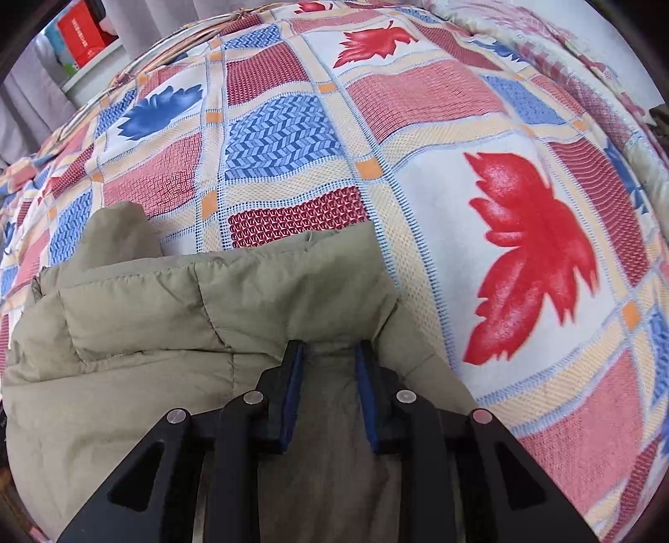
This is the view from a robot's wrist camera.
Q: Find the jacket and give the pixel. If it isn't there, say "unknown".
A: (x=209, y=300)
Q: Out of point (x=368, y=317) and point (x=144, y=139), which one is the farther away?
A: point (x=144, y=139)
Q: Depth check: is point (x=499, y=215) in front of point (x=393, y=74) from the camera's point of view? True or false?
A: true
